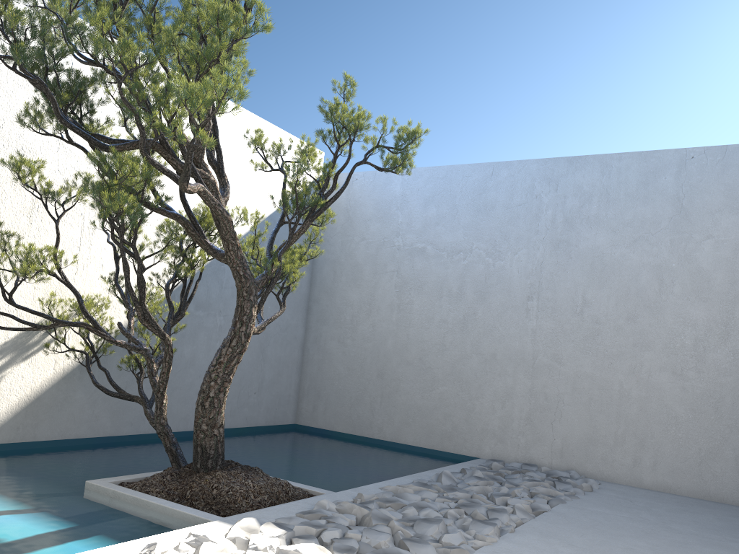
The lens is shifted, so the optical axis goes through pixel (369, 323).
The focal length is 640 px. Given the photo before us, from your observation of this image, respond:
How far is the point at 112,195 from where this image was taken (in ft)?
9.65

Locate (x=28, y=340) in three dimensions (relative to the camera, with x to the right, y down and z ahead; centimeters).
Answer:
(-233, 11, 436)

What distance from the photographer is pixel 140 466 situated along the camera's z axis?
13.8 ft

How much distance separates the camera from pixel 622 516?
396 centimetres

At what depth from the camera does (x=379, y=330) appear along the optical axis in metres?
6.49

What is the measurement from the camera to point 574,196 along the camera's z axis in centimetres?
558

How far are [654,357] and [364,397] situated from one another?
9.03ft

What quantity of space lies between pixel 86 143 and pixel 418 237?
3.10 metres

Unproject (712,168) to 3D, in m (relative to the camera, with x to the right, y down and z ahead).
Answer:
(2.70, -1.22, 5.03)

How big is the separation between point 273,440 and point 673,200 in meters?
4.02

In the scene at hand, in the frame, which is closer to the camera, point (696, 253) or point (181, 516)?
point (181, 516)

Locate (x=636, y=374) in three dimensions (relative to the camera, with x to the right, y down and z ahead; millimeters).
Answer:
(2166, 412, 5184)

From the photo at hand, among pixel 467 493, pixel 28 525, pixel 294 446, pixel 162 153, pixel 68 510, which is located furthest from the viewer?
pixel 294 446

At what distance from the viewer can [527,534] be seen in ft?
10.9

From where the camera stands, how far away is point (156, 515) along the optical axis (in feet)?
10.3

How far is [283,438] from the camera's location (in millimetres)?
6070

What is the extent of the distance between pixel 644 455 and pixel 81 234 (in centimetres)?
464

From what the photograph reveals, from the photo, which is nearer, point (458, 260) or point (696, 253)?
point (696, 253)

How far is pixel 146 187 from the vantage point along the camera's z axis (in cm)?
334

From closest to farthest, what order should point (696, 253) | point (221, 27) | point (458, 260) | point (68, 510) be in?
point (221, 27) → point (68, 510) → point (696, 253) → point (458, 260)

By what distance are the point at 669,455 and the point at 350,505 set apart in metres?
2.95

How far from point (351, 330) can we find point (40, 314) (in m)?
3.43

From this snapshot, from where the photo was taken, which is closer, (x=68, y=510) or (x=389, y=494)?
(x=68, y=510)
